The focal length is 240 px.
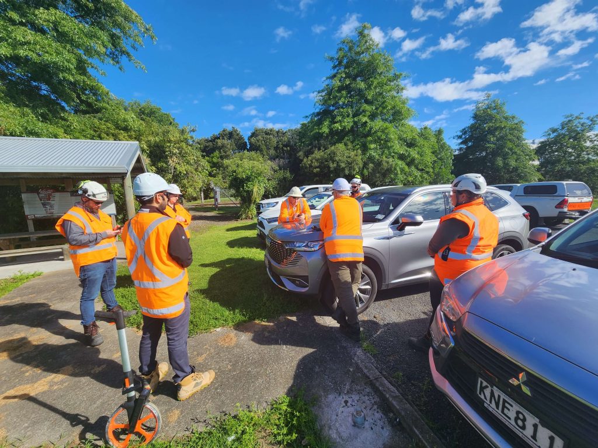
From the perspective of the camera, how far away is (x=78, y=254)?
289 centimetres

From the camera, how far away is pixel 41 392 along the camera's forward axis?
7.55 feet

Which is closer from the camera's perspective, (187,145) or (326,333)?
(326,333)

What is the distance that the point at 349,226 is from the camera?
2.79 metres

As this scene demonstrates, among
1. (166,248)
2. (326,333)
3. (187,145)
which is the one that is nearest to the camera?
(166,248)

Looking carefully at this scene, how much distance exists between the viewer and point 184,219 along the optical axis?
434 cm

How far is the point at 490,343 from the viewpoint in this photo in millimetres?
1421

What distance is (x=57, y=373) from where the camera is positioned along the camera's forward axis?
255cm

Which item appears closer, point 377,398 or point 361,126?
point 377,398

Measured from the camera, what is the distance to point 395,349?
2764 millimetres

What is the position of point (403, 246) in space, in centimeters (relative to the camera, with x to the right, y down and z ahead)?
(152, 33, 350)

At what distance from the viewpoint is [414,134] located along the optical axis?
2178cm

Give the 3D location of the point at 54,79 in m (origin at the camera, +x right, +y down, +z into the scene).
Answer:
(-10.77, -6.35, 10.54)

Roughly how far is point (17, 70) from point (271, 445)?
15.8 meters

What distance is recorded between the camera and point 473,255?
2330 millimetres

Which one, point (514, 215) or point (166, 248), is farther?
point (514, 215)

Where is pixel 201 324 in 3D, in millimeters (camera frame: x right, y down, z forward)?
(-1325, 1365, 3248)

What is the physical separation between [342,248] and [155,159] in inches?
650

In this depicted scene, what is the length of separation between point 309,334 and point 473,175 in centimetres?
256

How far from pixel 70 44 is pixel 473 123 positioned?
123ft

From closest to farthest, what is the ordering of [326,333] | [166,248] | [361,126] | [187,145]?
[166,248] < [326,333] < [187,145] < [361,126]

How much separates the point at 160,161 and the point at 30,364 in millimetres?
14820

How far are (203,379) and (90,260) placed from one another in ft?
6.80
